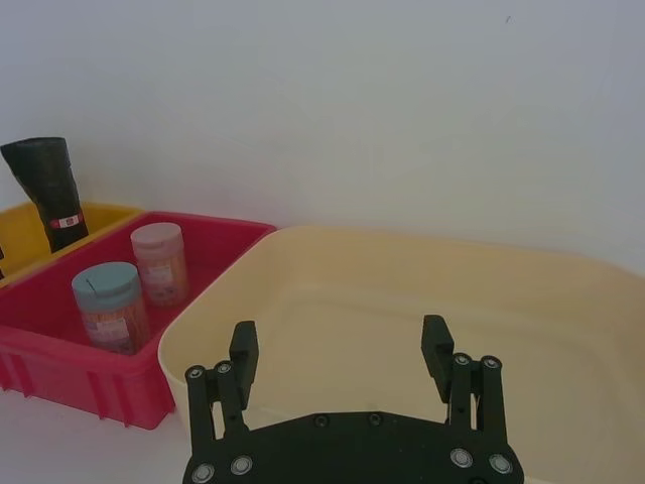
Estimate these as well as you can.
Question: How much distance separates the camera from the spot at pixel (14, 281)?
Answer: Roughly 338 mm.

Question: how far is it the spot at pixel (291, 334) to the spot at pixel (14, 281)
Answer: About 245 mm, straight-line.

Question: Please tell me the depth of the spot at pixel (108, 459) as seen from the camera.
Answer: It's 270 mm away.

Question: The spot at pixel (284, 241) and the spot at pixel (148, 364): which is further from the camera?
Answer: The spot at pixel (284, 241), it's more distant.

